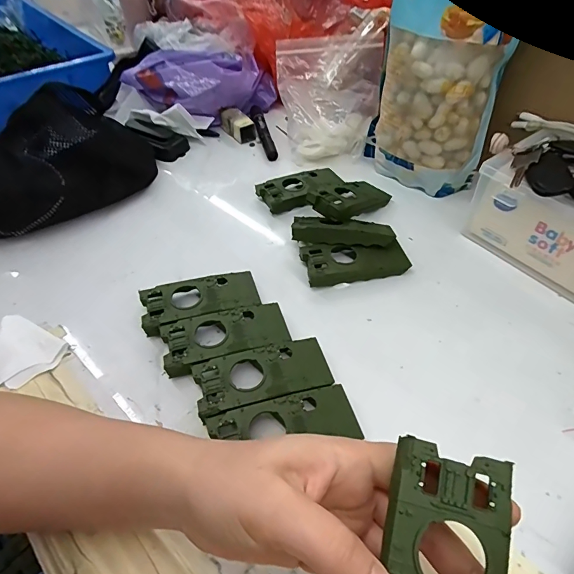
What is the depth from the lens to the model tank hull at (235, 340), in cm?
33.9
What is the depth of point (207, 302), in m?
0.356
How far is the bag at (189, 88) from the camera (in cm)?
57.9
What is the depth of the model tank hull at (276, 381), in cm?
31.2
